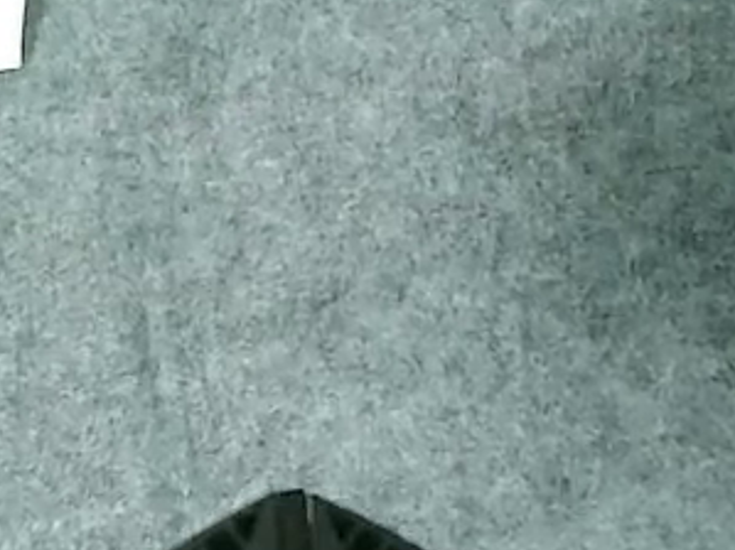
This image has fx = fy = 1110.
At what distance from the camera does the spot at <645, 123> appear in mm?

239 millimetres.

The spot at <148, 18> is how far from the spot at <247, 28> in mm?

23 millimetres.

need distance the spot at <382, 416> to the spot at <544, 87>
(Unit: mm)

80 millimetres.

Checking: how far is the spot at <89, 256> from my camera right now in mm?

257 millimetres.

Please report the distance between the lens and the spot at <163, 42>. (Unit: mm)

257 millimetres.

